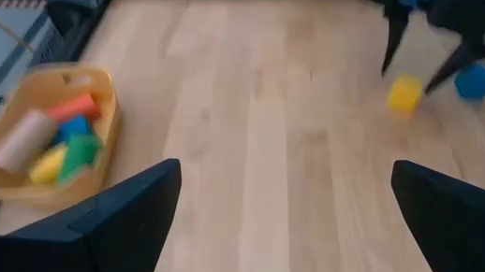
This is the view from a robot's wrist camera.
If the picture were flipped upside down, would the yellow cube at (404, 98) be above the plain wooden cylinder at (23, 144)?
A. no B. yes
A.
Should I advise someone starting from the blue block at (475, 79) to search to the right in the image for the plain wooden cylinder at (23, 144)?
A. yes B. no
B.
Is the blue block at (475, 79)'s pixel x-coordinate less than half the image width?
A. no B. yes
A.
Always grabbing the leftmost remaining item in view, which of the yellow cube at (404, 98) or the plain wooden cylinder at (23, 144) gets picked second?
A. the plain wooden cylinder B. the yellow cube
B.
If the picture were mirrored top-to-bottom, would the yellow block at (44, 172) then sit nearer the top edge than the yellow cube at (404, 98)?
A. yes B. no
A.
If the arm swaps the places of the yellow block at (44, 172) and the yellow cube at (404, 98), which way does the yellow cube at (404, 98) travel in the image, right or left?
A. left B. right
A.
